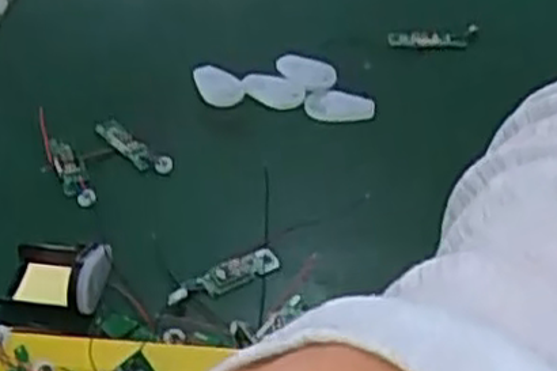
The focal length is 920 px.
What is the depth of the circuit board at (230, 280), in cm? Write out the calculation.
Endpoints: (166, 302), (276, 255)
True span ≈ 5.1 cm
Span in the image = √((276 − 166)² + (302 − 255)²) = 120 px
Depth = focal length × true span / span in the image = 920 × 5.1 / 120 = 39.1 cm
